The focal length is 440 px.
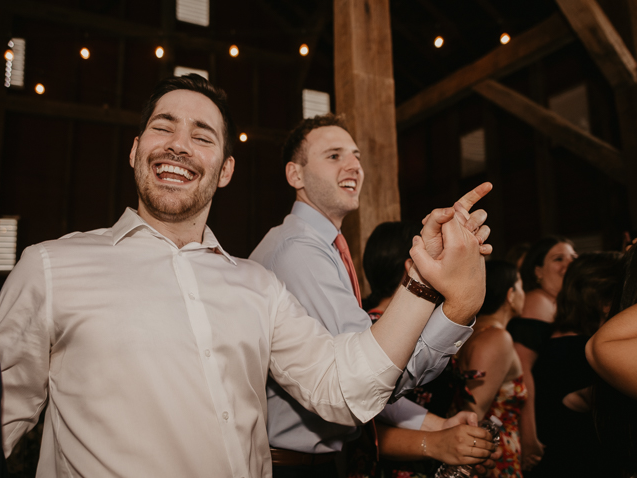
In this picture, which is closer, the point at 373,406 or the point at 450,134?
the point at 373,406

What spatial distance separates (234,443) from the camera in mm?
989

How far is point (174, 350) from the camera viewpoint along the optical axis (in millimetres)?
990

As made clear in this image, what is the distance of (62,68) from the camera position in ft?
25.2

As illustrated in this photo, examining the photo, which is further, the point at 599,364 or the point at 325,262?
the point at 325,262

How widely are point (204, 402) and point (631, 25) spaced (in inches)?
213

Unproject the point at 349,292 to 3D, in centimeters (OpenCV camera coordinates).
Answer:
(10, 17, 144)

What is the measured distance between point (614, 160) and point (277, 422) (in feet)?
15.4

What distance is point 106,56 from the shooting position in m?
8.07

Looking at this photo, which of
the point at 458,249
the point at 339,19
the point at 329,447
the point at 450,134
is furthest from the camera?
the point at 450,134

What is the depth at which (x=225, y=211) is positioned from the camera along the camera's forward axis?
888 cm

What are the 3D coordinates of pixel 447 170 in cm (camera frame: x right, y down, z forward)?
(272, -145, 956)

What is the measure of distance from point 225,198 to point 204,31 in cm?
340

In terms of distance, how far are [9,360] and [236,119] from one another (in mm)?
8382

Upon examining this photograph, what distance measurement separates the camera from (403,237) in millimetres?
1808

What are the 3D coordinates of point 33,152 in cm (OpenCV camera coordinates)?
(-496, -151, 744)

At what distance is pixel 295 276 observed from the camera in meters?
1.47

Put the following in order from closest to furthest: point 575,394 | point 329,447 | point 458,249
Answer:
point 458,249 → point 329,447 → point 575,394

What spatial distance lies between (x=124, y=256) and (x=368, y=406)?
0.69 meters

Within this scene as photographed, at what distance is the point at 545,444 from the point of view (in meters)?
2.20

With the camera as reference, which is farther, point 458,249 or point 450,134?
point 450,134

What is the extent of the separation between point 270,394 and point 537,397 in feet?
5.11

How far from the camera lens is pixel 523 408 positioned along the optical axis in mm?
2293
